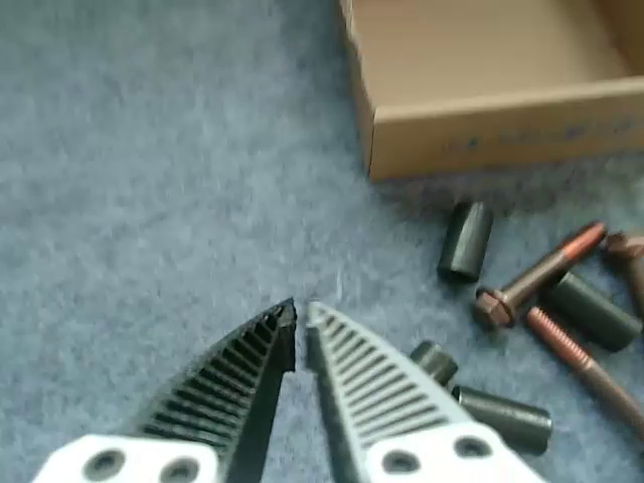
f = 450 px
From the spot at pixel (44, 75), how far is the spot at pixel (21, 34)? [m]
~0.04 m
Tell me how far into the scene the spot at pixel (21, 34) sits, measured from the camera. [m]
~0.28 m
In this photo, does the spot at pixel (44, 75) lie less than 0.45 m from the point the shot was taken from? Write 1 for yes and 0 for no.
1
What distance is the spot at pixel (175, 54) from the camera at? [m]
~0.27 m
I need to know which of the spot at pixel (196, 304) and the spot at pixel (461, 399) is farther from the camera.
The spot at pixel (196, 304)
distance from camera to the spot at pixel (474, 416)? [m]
~0.17 m
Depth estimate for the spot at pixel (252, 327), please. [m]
~0.11 m
